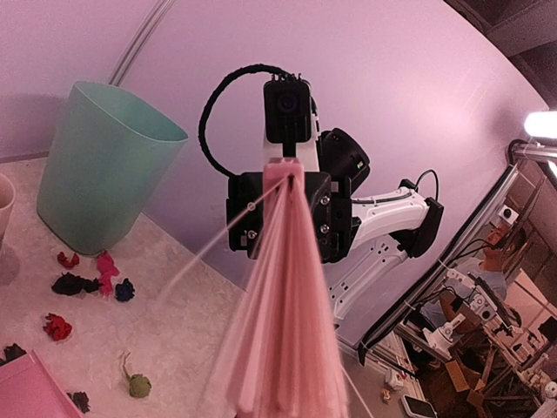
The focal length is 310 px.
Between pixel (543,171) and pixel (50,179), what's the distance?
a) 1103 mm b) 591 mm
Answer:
a
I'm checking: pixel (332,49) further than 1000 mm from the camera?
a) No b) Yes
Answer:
a
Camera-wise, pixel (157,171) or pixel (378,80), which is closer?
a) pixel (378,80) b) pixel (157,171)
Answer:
b
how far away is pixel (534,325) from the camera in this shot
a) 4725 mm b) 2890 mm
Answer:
b
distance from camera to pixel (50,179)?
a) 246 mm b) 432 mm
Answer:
b
